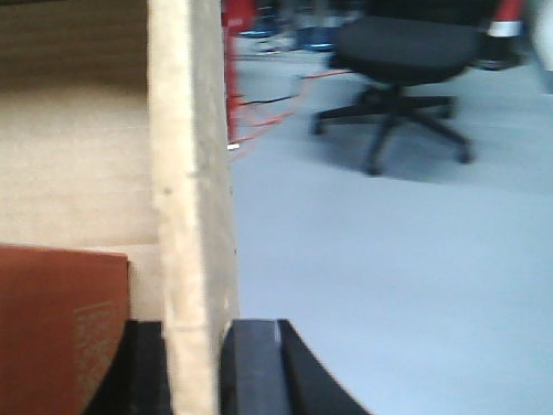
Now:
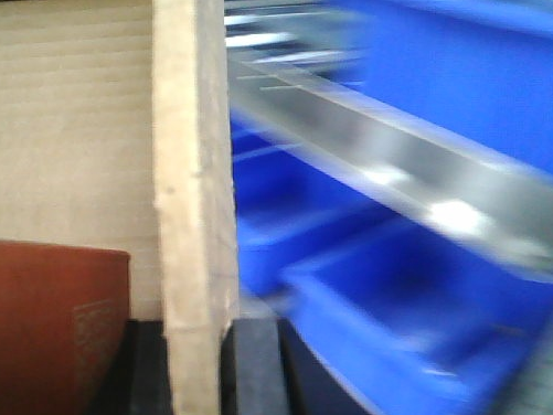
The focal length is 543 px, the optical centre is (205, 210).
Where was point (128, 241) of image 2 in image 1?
[127, 243]
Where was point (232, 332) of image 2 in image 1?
on the gripper
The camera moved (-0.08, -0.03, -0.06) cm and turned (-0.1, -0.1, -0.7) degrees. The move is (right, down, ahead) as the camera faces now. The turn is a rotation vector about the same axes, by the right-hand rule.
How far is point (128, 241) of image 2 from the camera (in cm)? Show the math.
In image 1: (127, 243)
Lens distortion: small
With the camera's turn undone = (127, 243) rotated by (0.1, 0.1, 0.7) degrees = (128, 241)
Parallax in x = 128 - 128 = 0 px, too small to triangulate
Estimated depth ~ 28.0 cm
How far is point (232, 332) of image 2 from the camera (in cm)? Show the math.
In image 1: it moves with the camera, so can't triangulate
Estimated depth ~ 9.3 cm
